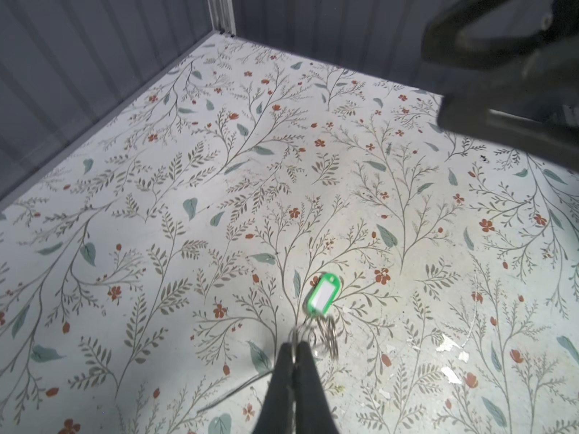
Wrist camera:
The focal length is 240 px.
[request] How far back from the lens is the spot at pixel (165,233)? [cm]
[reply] 29.7
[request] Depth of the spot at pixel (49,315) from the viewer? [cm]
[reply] 24.8
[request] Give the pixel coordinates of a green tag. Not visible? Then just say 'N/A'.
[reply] (321,298)
